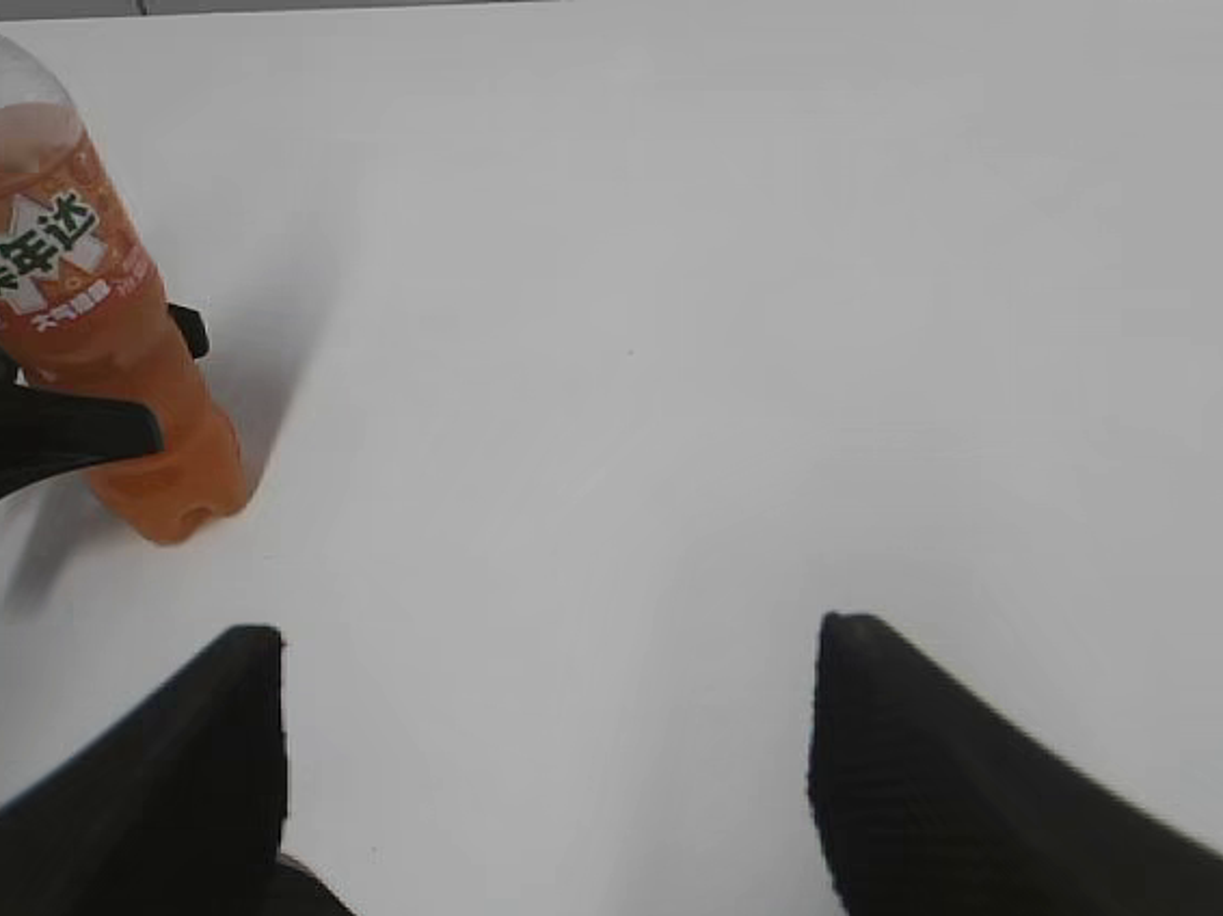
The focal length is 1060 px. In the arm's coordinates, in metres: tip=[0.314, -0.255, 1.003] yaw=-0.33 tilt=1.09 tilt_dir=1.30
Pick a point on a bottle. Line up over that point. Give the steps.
Bottle: at (72, 284)
Going straight down, the gripper lands: below the picture
Gap right in the picture ≈ -0.163 m
Gap up in the picture ≈ 0.211 m
Picture right, in the arm's axes = (cos(yaw), sin(yaw)) = (cos(-0.33), sin(-0.33)) = (0.946, -0.324)
Picture up, in the arm's axes = (-sin(yaw), cos(yaw)) = (0.324, 0.946)
Move = gap right * picture right + gap up * picture up = -0.163 * (0.946, -0.324) + 0.211 * (0.324, 0.946) = (-0.086, 0.252) m
Goal = tip + move = (0.314, -0.255) + (-0.086, 0.252) = (0.228, -0.003) m
Length of the move = sqrt((-0.086)^2 + 0.252^2) = 0.266 m
Already lined up (within 0.02 m)? 0.266 >= 0.02, so no
